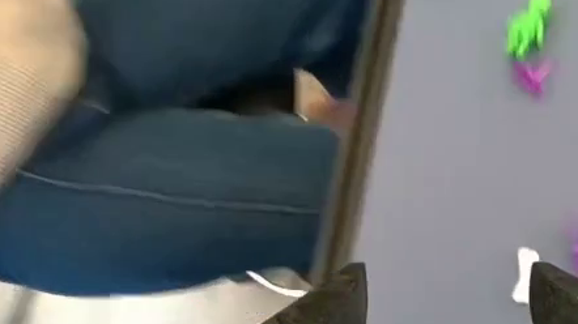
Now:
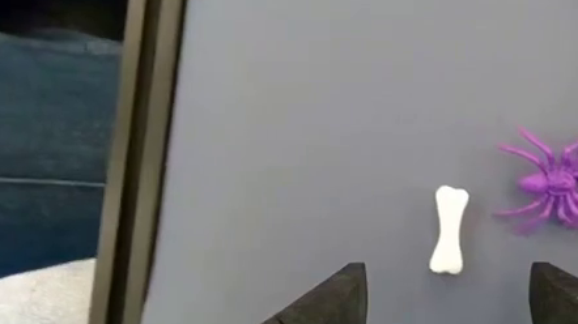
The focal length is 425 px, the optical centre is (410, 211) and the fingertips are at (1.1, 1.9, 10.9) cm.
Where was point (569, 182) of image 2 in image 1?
out of view
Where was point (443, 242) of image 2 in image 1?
[521, 282]
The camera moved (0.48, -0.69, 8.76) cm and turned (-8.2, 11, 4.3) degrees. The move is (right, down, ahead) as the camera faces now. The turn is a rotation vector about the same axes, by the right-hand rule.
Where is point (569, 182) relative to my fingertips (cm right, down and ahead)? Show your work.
In image 1: out of view, so can't triangulate
Estimated depth ≈ 11.5 cm
Right of the camera = (x − centre x) × depth ÷ focal length = (569 − 410) × 11.5 ÷ 425 = 4.3 cm
Down from the camera = (y − centre y) × depth ÷ focal length = (182 − 211) × 11.5 ÷ 425 = -0.8 cm
From the fingertips = (right, down, depth) − fingertips = (4.3, -0.8, 11.5) − (1.1, 1.9, 10.9) = (3.2, -2.7, 0.6) cm
If I closed now, would that point be between the fingertips? no
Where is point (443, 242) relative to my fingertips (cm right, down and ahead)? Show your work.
In image 1: (521, 282)
Lens distortion: small
Corrected for the turn = (521, 282) rotated by (8.2, -11, -4.3) degrees = (439, 214)
Shift in y = 214 − 242 = -28 px
Pixels from centre = 214 − 211 = 3 px
Depth = (focal length × move down − pixels from centre × move ahead) ÷ shift = (425 × (-0.69) − 3 × 8.76) ÷ (-28) = (-293.25 − 26.28) ÷ (-28) = -319.53 ÷ (-28) = 11.4 cm
Right of the camera = (x − centre x) × depth ÷ focal length = (443 − 410) × 11.4 ÷ 425 = 0.9 cm
Down from the camera = (y − centre y) × depth ÷ focal length = (242 − 211) × 11.4 ÷ 425 = 0.8 cm
From the fingertips = (right, down, depth) − fingertips = (0.9, 0.8, 11.4) − (1.1, 1.9, 10.9) = (-0.2, -1.1, 0.5) cm
If I closed now, would that point be between the fingertips? maybe
